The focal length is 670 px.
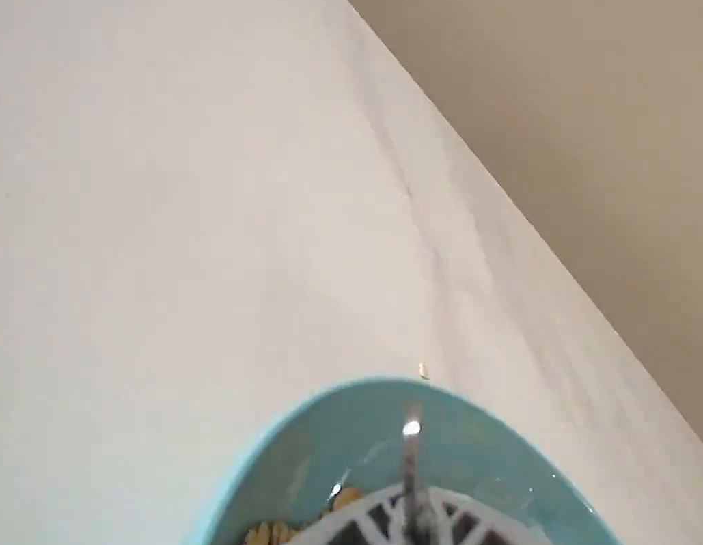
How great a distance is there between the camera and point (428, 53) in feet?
2.88

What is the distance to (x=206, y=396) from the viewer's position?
0.627 ft

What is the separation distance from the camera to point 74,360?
0.543 ft

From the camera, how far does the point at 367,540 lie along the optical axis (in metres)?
0.10

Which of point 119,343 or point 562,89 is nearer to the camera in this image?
point 119,343

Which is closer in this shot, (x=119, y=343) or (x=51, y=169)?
(x=119, y=343)

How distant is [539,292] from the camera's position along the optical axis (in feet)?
1.98

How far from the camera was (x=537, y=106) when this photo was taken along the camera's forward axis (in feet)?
2.85

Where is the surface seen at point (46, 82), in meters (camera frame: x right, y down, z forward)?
(-0.105, -0.066, 0.231)

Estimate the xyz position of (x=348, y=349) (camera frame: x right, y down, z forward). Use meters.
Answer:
(-0.002, 0.031, 0.270)

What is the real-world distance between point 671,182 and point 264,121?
0.70 metres

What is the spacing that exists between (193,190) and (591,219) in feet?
2.49

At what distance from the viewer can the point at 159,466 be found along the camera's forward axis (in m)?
0.16

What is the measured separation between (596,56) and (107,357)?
0.81 meters

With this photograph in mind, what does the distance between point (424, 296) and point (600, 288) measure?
0.65 metres

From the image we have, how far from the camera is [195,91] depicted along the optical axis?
0.32 meters

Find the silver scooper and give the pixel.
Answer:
[412, 469]

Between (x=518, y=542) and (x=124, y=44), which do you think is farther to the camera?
(x=124, y=44)
